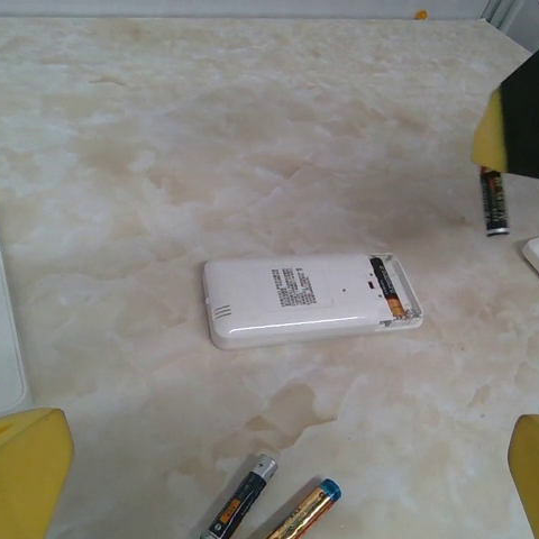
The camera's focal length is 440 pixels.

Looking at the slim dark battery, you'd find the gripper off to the left in this shot.
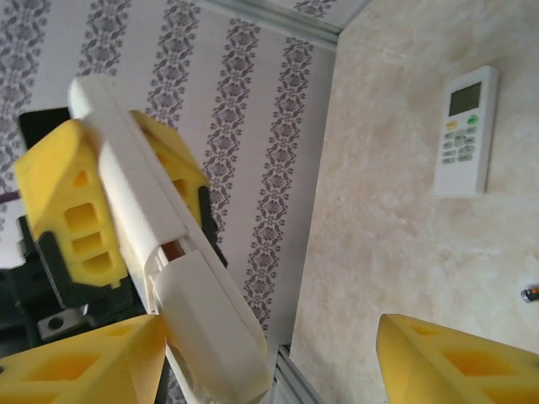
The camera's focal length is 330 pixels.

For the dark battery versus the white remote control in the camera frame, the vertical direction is down.
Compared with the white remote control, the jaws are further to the left in the image.
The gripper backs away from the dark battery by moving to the left.
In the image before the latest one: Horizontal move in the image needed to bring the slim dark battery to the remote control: left.
